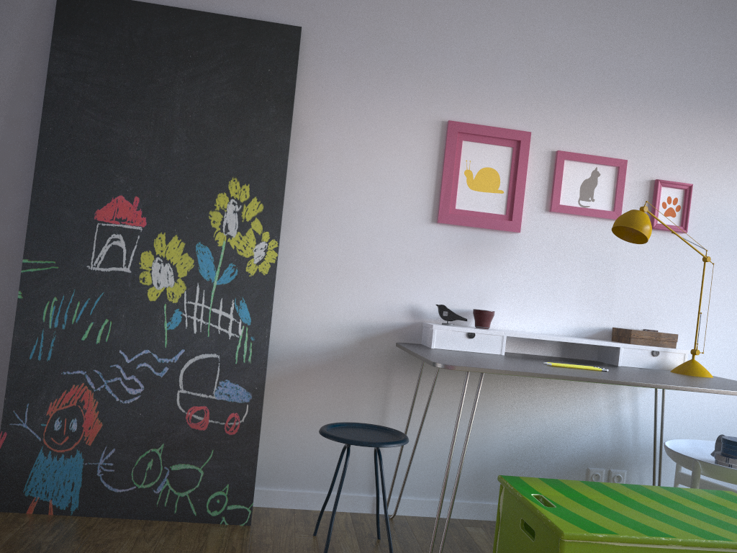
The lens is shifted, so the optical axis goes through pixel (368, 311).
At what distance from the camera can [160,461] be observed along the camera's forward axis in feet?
8.04

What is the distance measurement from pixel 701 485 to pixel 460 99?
191 centimetres

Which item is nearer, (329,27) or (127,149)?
(127,149)

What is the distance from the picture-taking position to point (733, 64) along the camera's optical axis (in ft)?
9.54

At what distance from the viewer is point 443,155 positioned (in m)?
2.75

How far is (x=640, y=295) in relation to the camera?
9.49 feet

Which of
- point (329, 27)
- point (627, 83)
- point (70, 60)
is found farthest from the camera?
point (627, 83)

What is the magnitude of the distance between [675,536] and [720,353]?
1653 mm

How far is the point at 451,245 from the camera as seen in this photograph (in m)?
2.77

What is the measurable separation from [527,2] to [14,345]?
8.31 ft

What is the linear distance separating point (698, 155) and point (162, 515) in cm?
278

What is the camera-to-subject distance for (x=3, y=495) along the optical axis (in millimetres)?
2368

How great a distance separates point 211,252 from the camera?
252 cm

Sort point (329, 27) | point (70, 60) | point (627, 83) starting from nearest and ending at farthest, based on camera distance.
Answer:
point (70, 60), point (329, 27), point (627, 83)

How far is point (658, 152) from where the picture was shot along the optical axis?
9.44ft

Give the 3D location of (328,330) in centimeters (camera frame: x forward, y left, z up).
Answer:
(272, 17, -8)

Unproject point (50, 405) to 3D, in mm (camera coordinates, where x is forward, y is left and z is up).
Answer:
(2408, 1203, -353)

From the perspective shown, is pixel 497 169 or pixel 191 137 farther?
pixel 497 169

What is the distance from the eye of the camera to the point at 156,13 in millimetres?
2548

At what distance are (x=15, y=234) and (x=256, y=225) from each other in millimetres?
964

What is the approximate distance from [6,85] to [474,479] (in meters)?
2.53

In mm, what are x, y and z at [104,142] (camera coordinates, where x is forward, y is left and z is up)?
(2492, 1034, 659)

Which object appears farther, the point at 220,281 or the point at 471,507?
the point at 471,507
